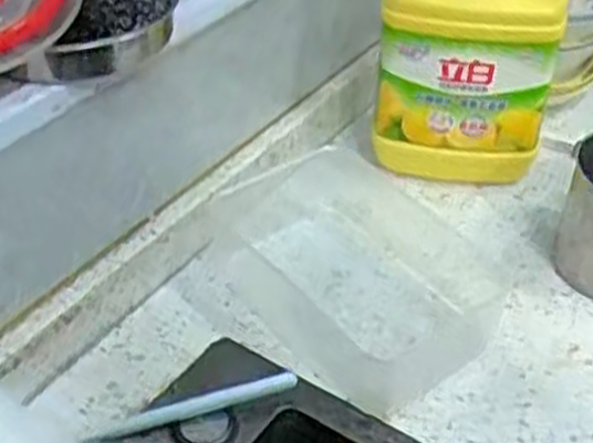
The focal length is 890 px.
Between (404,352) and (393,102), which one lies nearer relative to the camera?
(404,352)

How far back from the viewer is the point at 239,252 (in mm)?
708

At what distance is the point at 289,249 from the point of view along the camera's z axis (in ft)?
2.370

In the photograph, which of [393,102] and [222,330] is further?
[393,102]

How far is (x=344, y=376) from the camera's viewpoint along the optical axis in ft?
2.069

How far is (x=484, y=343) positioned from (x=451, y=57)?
8.89 inches

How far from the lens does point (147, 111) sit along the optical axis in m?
0.629

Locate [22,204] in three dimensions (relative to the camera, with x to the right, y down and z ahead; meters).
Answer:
(-0.172, -0.011, 0.574)

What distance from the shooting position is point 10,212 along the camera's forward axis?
0.568 metres

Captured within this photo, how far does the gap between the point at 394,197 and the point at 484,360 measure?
0.187 metres

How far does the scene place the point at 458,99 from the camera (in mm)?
725

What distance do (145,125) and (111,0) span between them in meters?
0.112

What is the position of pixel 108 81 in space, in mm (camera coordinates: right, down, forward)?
(-120, -90, 577)

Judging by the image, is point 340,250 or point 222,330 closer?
point 222,330

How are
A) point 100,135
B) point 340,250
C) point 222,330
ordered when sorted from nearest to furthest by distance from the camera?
1. point 100,135
2. point 222,330
3. point 340,250

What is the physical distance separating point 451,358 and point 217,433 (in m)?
0.177

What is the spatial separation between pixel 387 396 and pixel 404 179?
243 mm

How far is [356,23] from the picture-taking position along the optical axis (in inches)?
32.04

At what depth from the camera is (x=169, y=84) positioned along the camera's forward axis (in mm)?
634

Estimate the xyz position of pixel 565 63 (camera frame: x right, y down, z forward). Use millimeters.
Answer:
(267, -157, 863)

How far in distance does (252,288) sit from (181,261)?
0.059 metres

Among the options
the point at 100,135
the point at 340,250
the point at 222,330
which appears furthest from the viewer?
the point at 340,250

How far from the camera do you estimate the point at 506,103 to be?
0.726 meters
